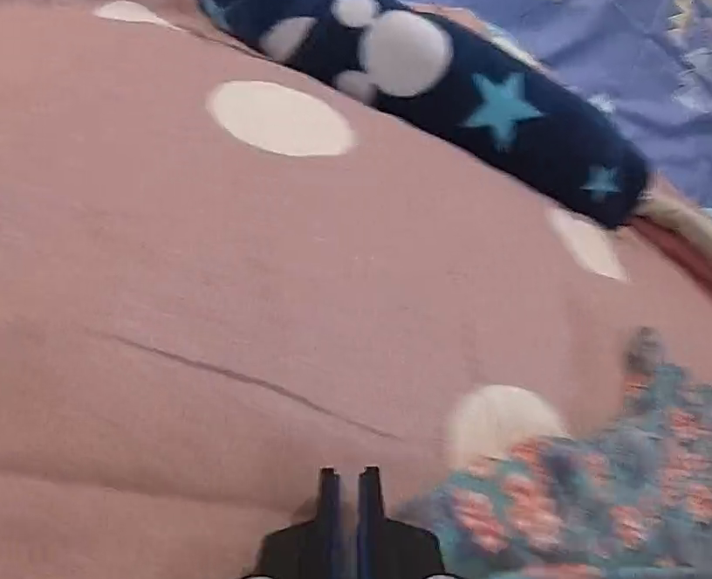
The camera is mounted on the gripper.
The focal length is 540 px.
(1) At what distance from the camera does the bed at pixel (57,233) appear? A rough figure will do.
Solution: About 14 cm.
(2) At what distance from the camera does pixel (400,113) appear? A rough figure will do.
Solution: About 36 cm.
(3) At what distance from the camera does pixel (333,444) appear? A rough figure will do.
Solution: About 13 cm.
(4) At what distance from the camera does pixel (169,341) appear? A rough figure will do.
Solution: About 13 cm.
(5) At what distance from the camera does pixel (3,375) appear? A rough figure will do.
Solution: About 10 cm.
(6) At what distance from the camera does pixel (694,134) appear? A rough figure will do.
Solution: About 99 cm.
